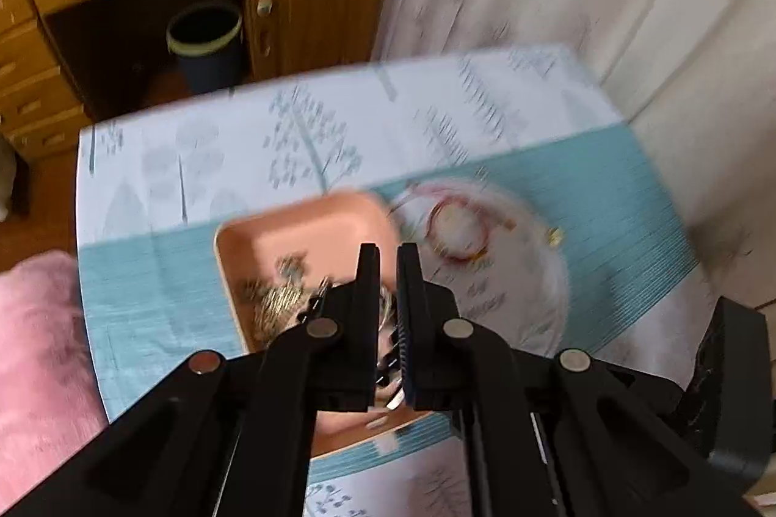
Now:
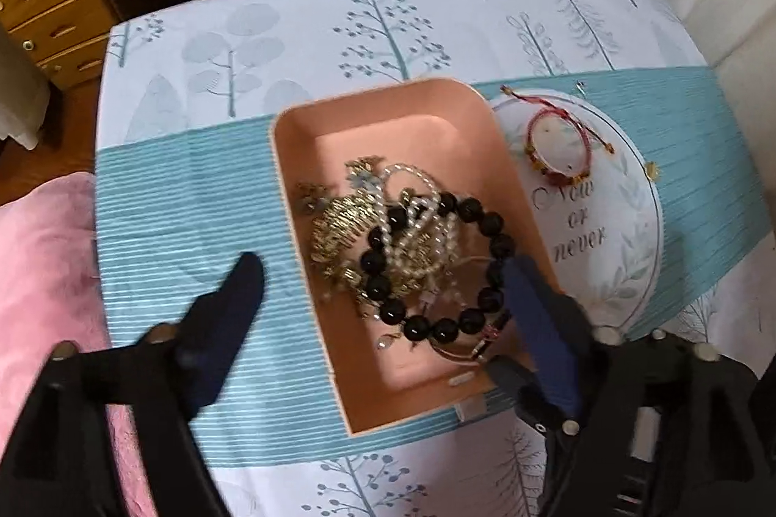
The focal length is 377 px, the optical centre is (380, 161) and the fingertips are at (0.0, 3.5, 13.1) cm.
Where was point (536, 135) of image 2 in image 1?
[437, 222]
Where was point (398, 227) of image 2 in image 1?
[318, 310]
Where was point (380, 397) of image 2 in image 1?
[316, 439]
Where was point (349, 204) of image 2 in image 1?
[280, 293]
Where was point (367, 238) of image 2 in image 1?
[295, 319]
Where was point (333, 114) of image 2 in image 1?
[263, 223]
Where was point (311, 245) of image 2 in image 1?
[252, 326]
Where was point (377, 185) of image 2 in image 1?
[301, 277]
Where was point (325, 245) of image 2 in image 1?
[263, 326]
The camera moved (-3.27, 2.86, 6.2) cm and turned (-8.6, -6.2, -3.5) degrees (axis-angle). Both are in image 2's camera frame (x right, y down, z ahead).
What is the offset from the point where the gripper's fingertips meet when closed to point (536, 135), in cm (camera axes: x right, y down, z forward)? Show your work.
Match in image 1: (437, 222)
Lens distortion: too large to triangulate
Depth by eye ≈ 26.9 cm
Right of the camera ≈ 11.9 cm
Down from the camera ≈ -2.0 cm
From the fingertips = (right, down, depth) - fingertips = (11.9, -2.0, 26.9) - (0.0, 3.5, 13.1) = (11.9, -5.5, 13.8) cm
Would the fingertips close on that exact spot? no
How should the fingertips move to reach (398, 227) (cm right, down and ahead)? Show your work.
Match in image 1: (318, 310)
Lens distortion: too large to triangulate
Depth by eye ≈ 21.4 cm
Right of the camera = (x - centre x) · depth / focal length = (398 - 380) · 21.4 / 377 = 1.0 cm
Down from the camera = (y - centre y) · depth / focal length = (227 - 161) · 21.4 / 377 = 3.7 cm
From the fingertips = (right, down, depth) - fingertips = (1.0, 3.7, 21.4) - (0.0, 3.5, 13.1) = (1.0, 0.2, 8.3) cm
Would the fingertips close on that exact spot? no
